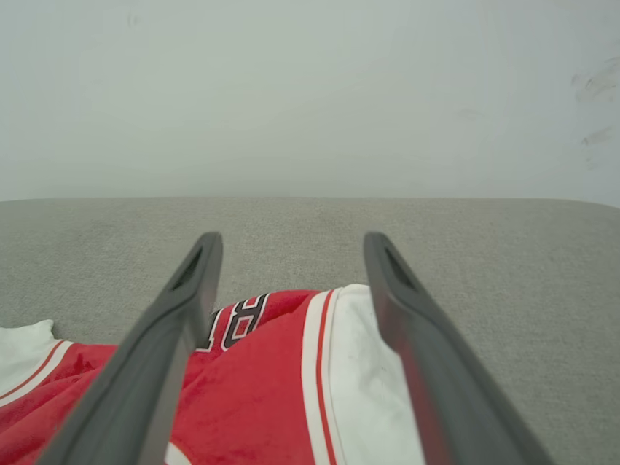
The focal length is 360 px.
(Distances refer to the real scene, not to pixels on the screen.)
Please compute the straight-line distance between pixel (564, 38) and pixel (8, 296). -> 0.800 metres
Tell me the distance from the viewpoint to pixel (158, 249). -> 0.412 metres
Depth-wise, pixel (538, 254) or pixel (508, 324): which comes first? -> pixel (508, 324)
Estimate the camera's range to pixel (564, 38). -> 0.520 metres
